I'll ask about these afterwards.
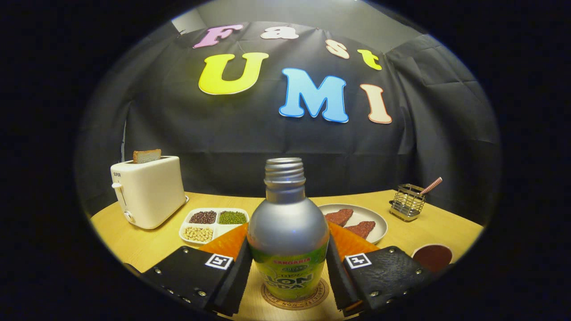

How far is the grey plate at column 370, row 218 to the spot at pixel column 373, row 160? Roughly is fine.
45 centimetres or so.
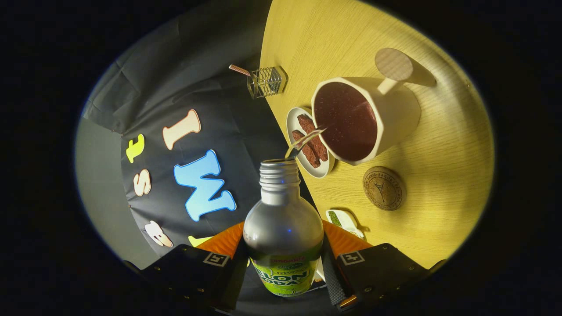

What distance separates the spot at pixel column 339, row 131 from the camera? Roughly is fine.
15 centimetres or so.
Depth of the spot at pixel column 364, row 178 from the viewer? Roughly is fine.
25 centimetres from the camera.
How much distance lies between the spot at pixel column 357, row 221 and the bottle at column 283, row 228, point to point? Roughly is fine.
Around 32 centimetres, point to point.
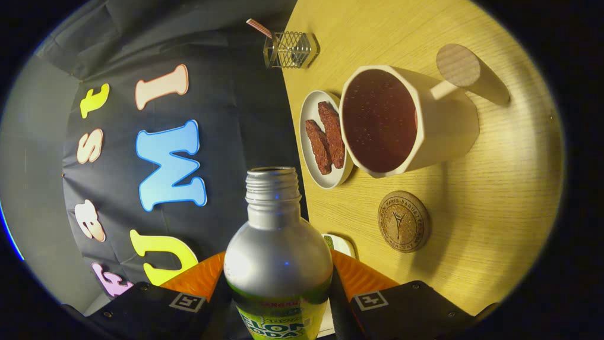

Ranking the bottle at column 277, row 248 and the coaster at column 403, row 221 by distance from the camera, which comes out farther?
I'd go with the coaster.
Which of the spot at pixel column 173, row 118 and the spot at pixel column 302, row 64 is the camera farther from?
the spot at pixel column 173, row 118
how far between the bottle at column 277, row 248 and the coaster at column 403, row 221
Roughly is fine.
20 centimetres
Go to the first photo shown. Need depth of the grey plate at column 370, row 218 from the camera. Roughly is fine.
31 centimetres, roughly.
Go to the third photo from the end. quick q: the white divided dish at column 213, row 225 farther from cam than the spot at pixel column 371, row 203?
no
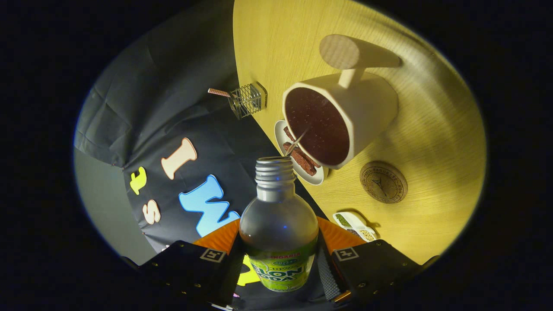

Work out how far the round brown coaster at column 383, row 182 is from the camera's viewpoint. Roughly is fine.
Looks like 19 centimetres.
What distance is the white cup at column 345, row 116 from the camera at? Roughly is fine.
It's roughly 8 centimetres from the lens.
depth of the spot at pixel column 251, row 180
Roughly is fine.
Around 64 centimetres.
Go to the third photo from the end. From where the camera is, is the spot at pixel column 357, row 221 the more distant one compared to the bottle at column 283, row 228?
yes
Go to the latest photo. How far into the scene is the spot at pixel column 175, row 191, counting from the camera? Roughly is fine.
Estimated at 62 centimetres.
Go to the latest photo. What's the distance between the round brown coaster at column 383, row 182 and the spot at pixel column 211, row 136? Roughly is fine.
They're about 78 centimetres apart.
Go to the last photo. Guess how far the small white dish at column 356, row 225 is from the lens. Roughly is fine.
30 centimetres.
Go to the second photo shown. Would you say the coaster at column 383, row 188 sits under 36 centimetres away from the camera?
yes
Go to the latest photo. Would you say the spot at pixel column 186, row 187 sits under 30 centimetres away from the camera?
no
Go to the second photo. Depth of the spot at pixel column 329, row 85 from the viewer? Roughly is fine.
That's 11 centimetres.
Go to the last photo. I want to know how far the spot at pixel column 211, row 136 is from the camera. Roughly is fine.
Roughly 71 centimetres from the viewpoint.
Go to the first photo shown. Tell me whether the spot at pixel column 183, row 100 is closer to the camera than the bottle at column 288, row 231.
no
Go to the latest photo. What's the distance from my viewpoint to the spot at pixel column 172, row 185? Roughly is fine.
Close to 63 centimetres.
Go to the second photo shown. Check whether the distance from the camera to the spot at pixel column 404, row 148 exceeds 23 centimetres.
no
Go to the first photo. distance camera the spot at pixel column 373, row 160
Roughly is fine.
66 centimetres.
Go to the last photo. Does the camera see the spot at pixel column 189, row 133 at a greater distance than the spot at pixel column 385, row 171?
yes
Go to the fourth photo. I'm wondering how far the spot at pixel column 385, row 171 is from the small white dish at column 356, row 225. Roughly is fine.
22 centimetres or so.
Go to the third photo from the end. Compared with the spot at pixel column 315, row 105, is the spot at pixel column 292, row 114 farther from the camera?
yes
